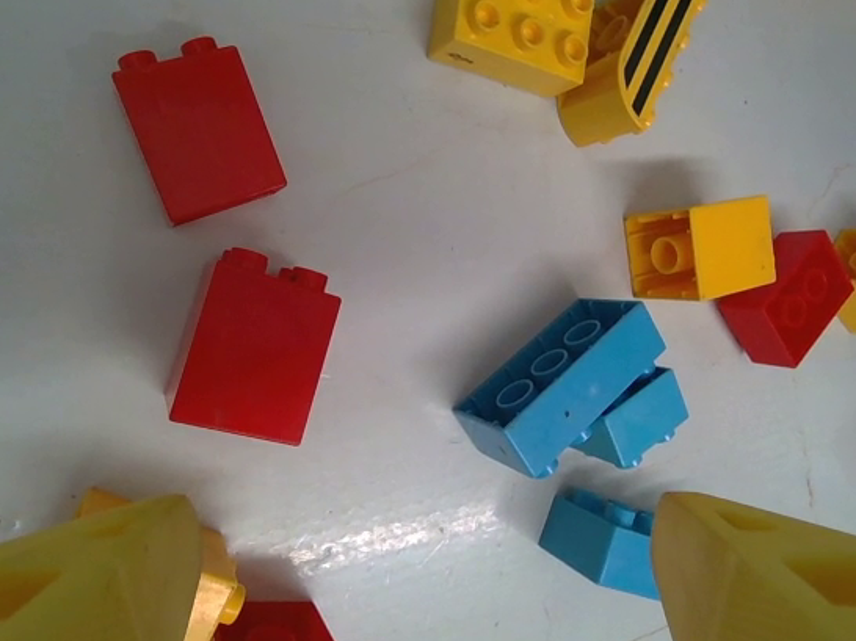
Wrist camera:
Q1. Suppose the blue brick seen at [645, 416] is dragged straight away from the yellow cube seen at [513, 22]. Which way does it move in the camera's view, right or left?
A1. right

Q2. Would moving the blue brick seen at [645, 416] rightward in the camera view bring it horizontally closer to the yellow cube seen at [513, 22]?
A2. no

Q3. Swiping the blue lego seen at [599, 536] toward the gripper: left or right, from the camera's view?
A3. left

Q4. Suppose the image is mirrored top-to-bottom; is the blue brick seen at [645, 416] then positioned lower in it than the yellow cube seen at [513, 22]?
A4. no

